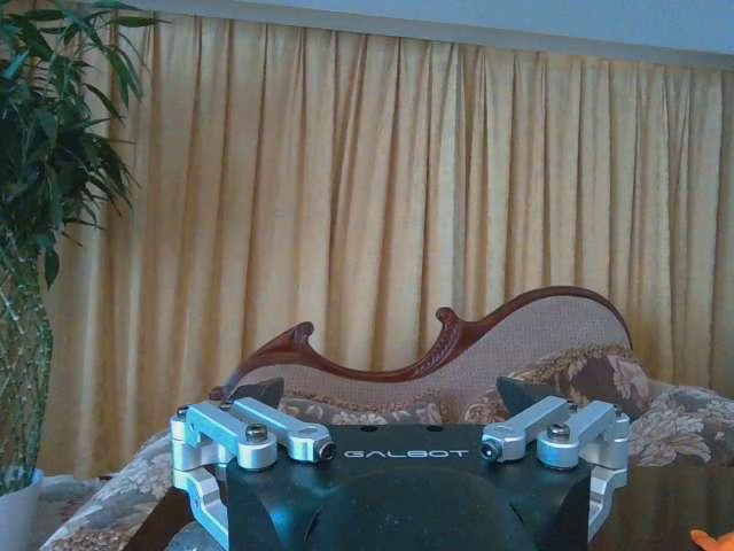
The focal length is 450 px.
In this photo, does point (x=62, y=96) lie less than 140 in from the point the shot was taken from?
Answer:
Yes.
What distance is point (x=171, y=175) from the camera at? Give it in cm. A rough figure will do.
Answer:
Somewhere near 219 cm.
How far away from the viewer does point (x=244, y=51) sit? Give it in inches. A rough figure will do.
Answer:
Looks like 88 in.
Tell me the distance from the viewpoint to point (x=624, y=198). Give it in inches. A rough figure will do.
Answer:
98 in.
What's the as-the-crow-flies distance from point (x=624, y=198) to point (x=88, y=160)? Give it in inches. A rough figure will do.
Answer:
~100 in
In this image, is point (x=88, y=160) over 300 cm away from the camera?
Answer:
No.
